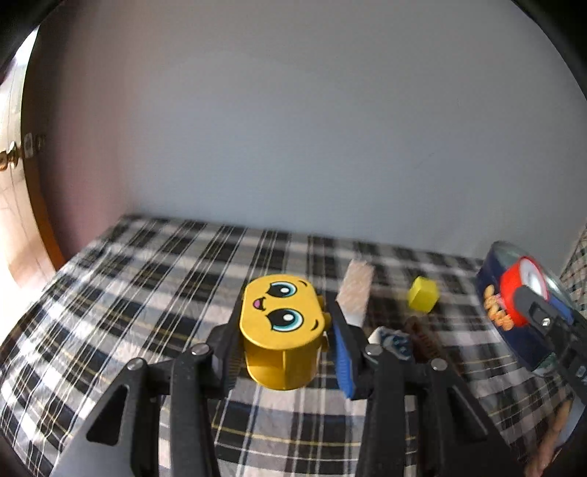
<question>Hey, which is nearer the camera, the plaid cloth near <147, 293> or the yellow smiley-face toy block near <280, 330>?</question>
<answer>yellow smiley-face toy block</answer>
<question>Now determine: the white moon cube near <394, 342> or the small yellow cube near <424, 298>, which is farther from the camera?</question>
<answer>small yellow cube</answer>
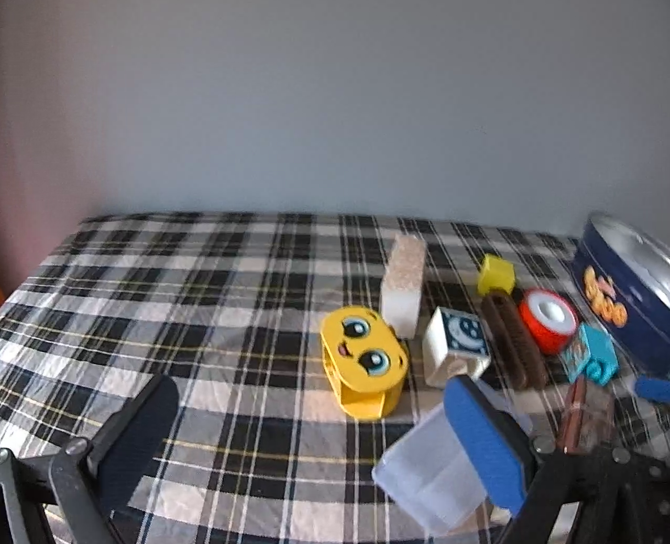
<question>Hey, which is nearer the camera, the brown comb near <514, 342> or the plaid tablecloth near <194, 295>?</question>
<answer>brown comb</answer>
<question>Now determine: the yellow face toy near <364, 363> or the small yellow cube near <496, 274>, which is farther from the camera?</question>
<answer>small yellow cube</answer>
